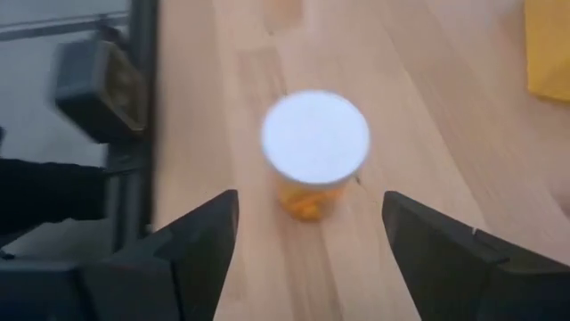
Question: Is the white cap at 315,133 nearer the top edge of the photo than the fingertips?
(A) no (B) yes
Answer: (B)

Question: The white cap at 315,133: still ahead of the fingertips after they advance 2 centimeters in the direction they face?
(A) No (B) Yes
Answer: (B)

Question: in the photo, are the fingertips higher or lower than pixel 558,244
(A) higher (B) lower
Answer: (A)

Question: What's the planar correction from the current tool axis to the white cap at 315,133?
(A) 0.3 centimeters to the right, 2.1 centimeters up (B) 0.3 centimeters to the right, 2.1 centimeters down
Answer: (A)

